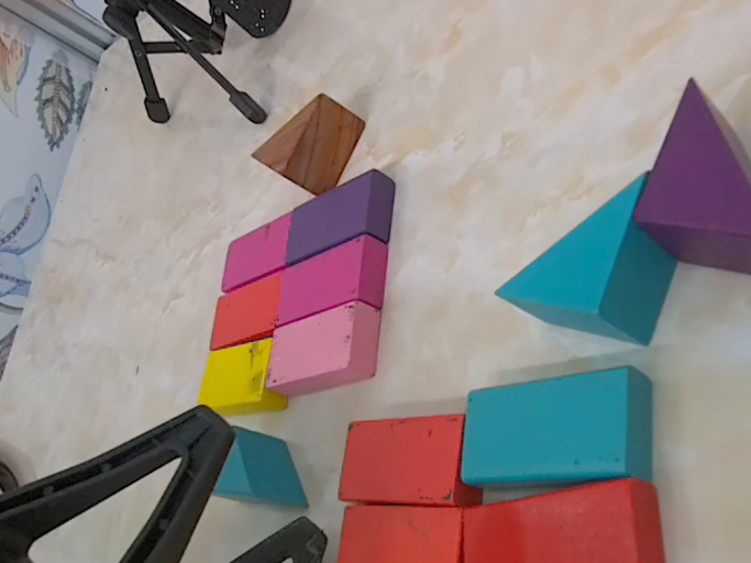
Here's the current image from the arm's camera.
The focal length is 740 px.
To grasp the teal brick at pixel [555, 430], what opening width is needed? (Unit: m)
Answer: It measures about 0.029 m.
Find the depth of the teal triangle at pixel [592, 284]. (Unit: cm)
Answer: Around 20.9 cm.
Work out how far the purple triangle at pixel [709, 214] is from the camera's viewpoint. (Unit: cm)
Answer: Approximately 19.1 cm.
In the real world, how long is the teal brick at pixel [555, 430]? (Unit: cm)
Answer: I'd guess 6.0 cm.
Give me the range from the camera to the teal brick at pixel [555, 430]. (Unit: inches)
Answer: Estimated at 8.7 in.
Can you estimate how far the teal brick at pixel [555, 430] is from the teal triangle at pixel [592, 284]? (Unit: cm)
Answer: About 4.2 cm.
